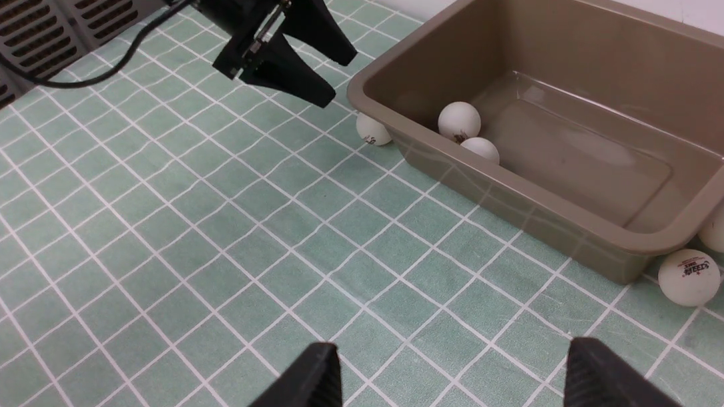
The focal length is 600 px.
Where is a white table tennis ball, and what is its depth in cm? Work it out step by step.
Position in the image: (689, 273)
Opposite edges: (684, 306), (694, 250)
Span in the image = √((694 − 684)² + (306 − 250)²) = 57 px
Real span ≈ 3.9 cm
Depth = focal length × real span / span in the image = 600 × 3.9 / 57 = 41.1 cm
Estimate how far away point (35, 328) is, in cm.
50.5
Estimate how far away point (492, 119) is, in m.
0.599
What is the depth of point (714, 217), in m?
0.444
